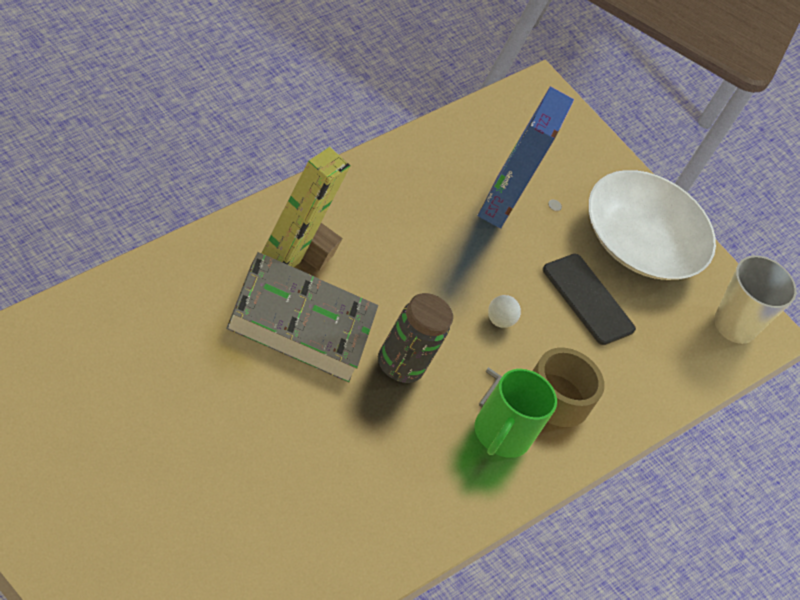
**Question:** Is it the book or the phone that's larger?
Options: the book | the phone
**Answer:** the book

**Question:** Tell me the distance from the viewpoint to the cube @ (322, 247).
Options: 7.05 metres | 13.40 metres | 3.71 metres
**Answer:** 3.71 metres

